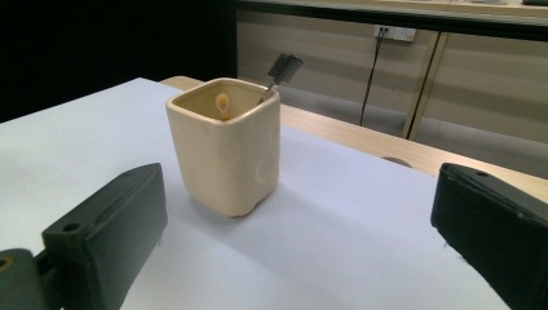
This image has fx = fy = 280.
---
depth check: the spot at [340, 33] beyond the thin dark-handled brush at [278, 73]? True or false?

True

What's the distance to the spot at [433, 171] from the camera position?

By my estimate, the spot at [433, 171] is 14.6 inches from the camera.

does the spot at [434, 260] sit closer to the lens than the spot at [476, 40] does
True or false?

True

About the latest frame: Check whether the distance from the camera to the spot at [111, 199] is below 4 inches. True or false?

True

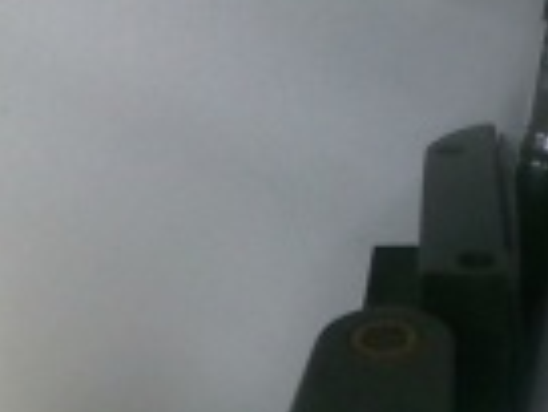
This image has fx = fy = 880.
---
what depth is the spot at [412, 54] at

The picture puts the spot at [412, 54] at a depth of 4.2 inches.

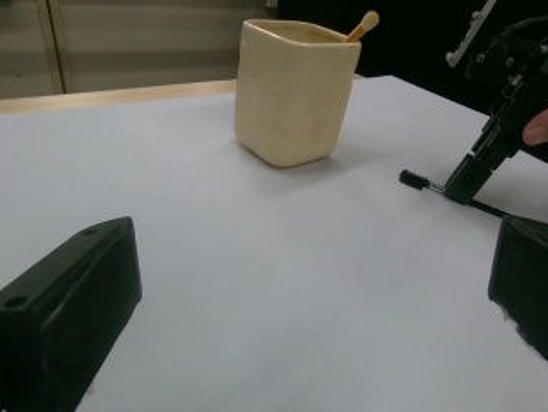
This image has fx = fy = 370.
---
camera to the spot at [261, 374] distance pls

The depth of the spot at [261, 374] is 7.0 inches.

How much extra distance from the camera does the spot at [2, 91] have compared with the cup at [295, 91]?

How much farther the spot at [2, 91] is than the cup at [295, 91] from the camera: 36.7 inches.

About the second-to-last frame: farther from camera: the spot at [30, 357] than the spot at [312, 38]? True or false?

True

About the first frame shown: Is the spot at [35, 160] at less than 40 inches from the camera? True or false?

True

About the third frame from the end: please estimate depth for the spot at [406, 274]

Seen from the camera, the spot at [406, 274] lies at a depth of 9.0 inches.

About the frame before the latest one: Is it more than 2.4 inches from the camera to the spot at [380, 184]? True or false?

True

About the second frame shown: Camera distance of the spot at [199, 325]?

From the lens, the spot at [199, 325] is about 4.8 inches away.

